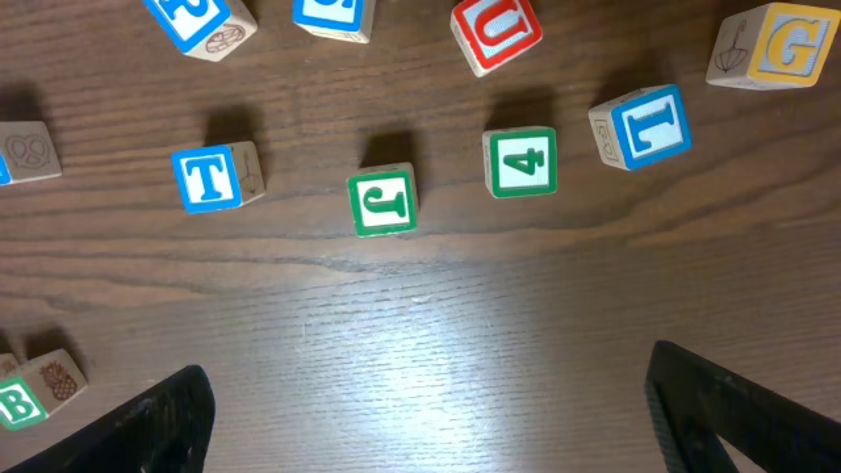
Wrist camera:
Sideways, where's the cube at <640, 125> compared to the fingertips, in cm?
right by 9.9 centimetres
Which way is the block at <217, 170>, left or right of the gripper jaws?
left
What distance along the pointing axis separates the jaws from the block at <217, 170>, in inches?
approximately 4.9 inches
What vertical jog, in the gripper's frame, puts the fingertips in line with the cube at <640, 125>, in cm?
up by 3.7 centimetres
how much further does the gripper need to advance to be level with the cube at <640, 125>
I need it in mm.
approximately 121 millimetres
